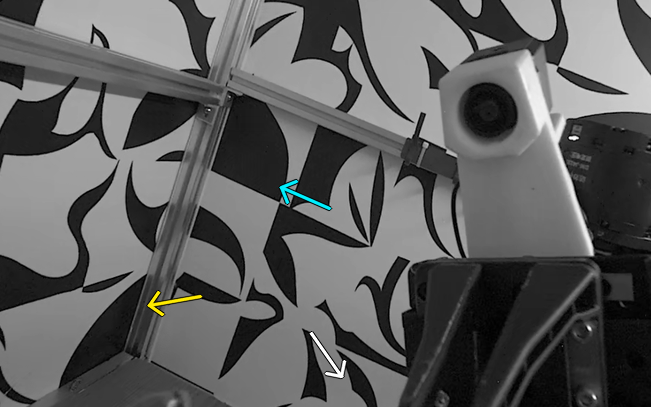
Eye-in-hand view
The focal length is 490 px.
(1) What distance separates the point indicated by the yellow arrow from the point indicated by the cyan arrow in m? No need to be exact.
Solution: 0.29 metres
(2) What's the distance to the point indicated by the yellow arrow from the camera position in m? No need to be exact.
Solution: 0.85 metres
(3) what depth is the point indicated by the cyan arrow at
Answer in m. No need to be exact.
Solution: 0.80 metres
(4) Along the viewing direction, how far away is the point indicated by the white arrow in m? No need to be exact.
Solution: 0.80 metres
